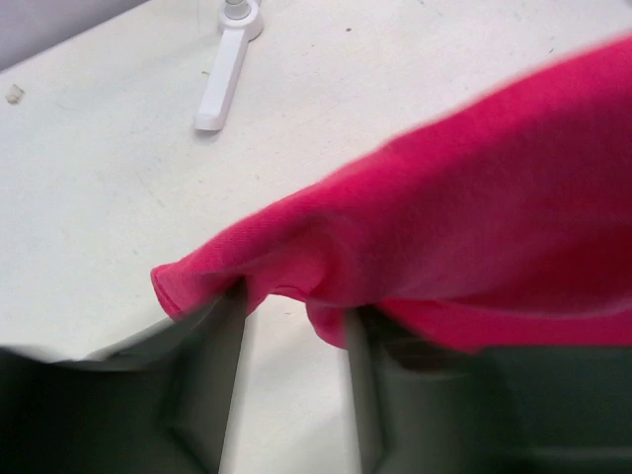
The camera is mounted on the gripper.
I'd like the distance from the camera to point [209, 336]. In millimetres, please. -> 98
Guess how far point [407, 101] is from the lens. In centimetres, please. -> 49.2
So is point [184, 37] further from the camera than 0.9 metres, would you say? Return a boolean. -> false
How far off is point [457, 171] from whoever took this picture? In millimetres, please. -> 107
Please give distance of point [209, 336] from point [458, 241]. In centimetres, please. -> 7.7
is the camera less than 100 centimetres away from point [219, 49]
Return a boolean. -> true
